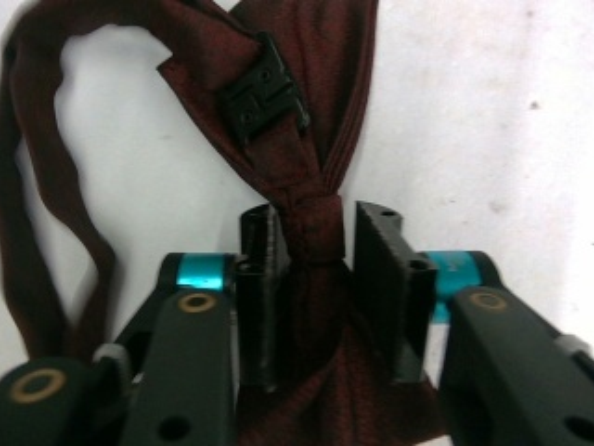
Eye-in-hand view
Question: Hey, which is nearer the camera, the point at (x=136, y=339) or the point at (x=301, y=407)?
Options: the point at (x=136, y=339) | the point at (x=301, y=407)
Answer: the point at (x=136, y=339)

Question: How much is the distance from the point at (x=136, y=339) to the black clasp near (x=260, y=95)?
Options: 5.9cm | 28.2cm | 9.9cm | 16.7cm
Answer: 5.9cm

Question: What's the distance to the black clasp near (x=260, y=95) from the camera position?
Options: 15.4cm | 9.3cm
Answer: 9.3cm

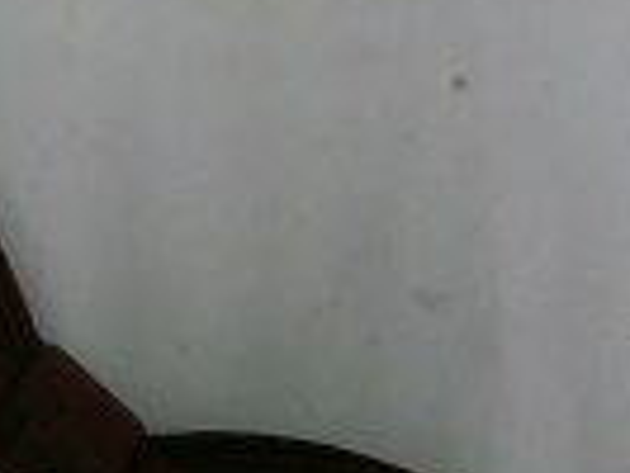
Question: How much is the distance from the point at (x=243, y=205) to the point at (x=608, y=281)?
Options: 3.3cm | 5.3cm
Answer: 5.3cm

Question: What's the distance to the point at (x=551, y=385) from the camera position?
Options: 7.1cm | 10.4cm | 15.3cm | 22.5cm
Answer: 15.3cm

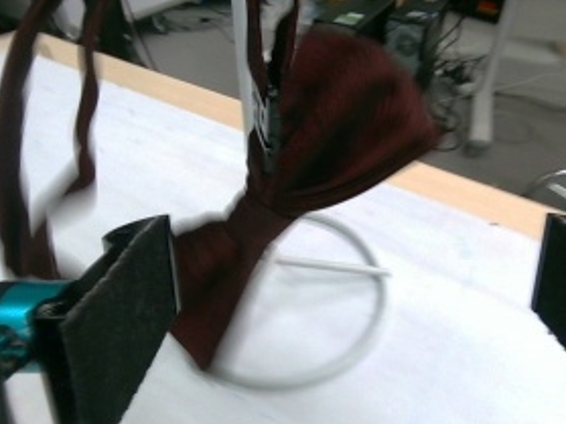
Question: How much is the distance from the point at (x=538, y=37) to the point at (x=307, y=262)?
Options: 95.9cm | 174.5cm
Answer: 174.5cm

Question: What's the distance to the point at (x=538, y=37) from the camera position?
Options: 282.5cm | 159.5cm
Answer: 159.5cm

